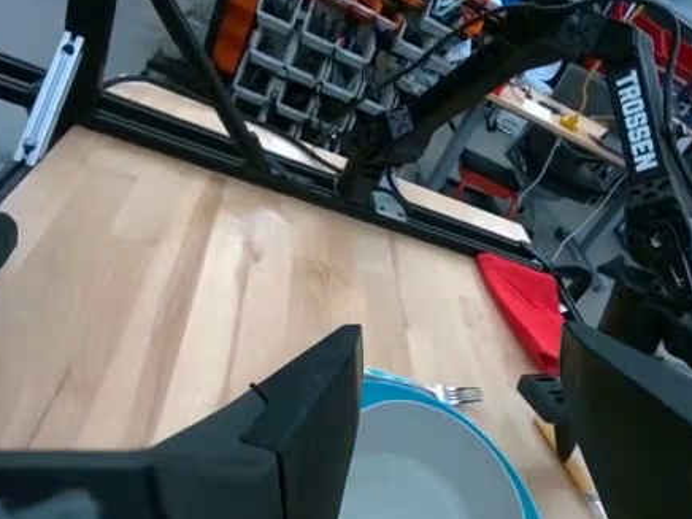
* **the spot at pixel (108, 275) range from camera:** 489 mm.
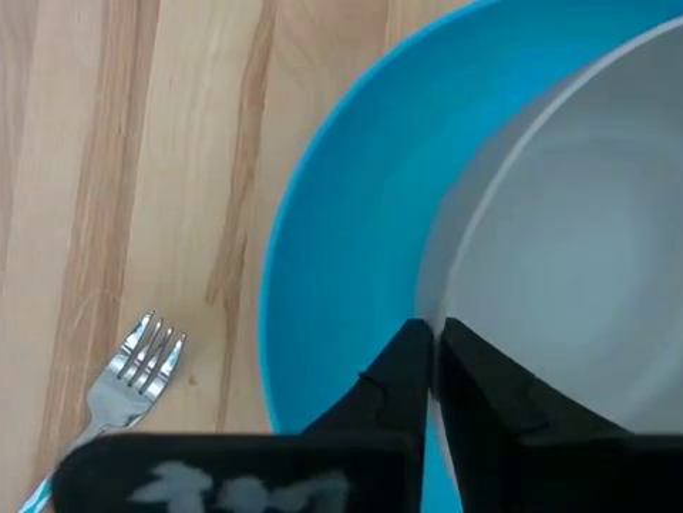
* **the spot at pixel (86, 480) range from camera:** 38 mm.
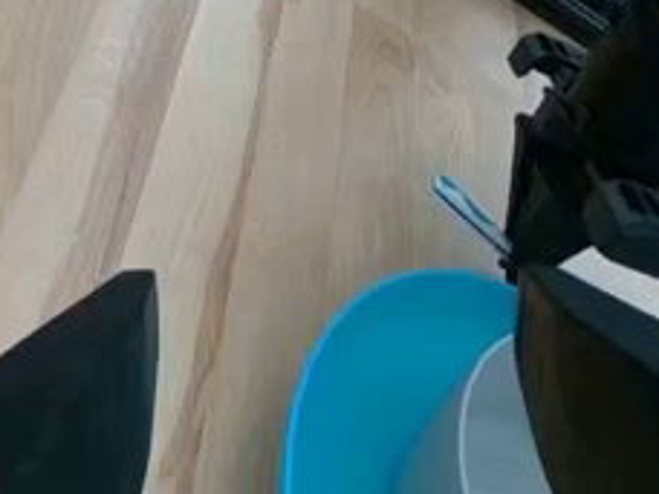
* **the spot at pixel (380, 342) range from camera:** 386 mm.
